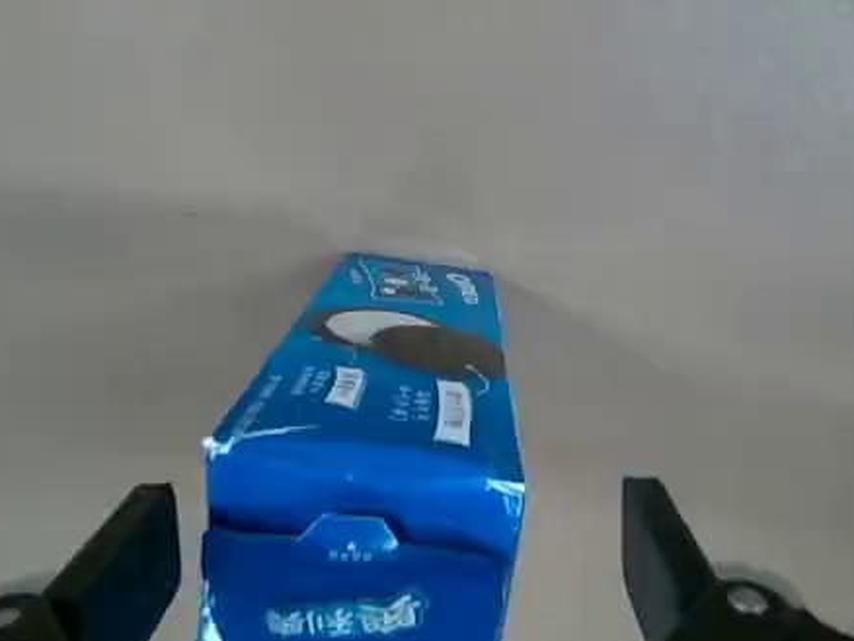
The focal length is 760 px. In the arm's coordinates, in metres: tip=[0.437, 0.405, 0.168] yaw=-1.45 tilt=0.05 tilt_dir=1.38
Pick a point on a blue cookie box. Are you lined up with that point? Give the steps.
Blue cookie box: at (377, 433)
Going straight down, the gripper lands at: (407, 485)
Offset right in the picture ≈ -0.005 m
Offset up in the picture ≈ 0.015 m
Picture right, in the arm's axes = (cos(yaw), sin(yaw)) = (cos(-1.45), sin(-1.45)) = (0.121, -0.993)
Picture up, in the arm's axes = (-sin(yaw), cos(yaw)) = (0.993, 0.121)
Move = offset right · picture right + offset up · picture up = -0.005 · (0.121, -0.993) + 0.015 · (0.993, 0.121) = (0.014, 0.007) m
Goal = tip + move = (0.437, 0.405) + (0.014, 0.007) = (0.451, 0.412) m
Length of the move = √(0.014² + 0.007²) = 0.016 m
Lined up (within 0.02 m)? 0.016 < 0.02, so yes
